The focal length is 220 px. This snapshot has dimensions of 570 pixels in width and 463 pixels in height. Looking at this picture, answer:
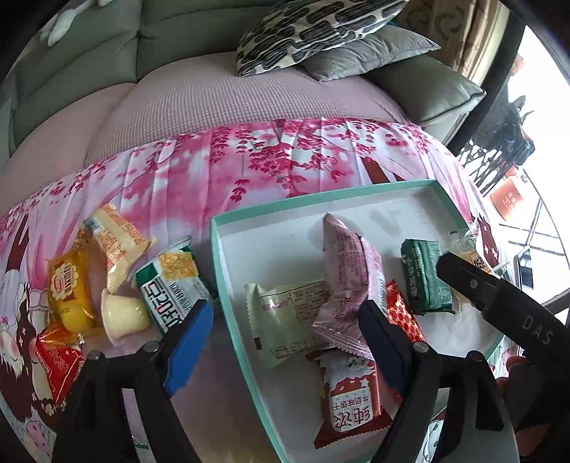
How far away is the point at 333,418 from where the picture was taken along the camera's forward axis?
0.383 ft

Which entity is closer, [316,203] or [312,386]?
[312,386]

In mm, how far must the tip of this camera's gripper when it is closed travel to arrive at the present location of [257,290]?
38

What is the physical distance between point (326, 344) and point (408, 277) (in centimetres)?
10.8

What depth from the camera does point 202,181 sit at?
23.2cm

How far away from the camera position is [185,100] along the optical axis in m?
0.316

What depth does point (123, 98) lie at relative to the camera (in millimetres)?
373

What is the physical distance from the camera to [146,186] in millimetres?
223

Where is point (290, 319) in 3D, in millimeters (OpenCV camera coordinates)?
(4, 54, 153)

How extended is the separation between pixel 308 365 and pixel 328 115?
14.98 inches

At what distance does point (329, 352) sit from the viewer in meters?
0.143

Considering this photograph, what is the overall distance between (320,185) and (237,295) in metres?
0.157

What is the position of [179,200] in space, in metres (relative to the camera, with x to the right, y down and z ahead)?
(-0.115, -0.049, 0.216)

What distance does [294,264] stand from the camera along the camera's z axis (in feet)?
0.642

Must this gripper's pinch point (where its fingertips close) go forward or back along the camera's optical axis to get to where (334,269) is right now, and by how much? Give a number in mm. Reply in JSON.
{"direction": "forward", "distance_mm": 20}

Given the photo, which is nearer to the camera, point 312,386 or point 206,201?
point 312,386

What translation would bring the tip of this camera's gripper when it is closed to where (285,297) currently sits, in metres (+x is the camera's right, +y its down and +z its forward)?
(0.002, 0.004, 0.030)

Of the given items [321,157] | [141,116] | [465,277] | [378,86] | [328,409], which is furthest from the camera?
[378,86]

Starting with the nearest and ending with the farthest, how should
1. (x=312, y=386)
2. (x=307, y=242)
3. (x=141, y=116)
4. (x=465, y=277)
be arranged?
(x=465, y=277) → (x=312, y=386) → (x=307, y=242) → (x=141, y=116)

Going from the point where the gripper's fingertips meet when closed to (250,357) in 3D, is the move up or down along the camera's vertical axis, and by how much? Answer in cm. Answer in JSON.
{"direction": "down", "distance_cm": 5.3}

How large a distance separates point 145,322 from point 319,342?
14.1 centimetres

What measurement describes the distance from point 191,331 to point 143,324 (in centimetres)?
10.5

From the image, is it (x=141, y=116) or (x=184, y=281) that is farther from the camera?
(x=141, y=116)

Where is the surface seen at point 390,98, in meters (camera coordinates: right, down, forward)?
(0.276, -0.380, 0.423)

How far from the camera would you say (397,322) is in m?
0.166

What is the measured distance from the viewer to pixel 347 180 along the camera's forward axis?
258mm

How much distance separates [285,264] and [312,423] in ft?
0.465
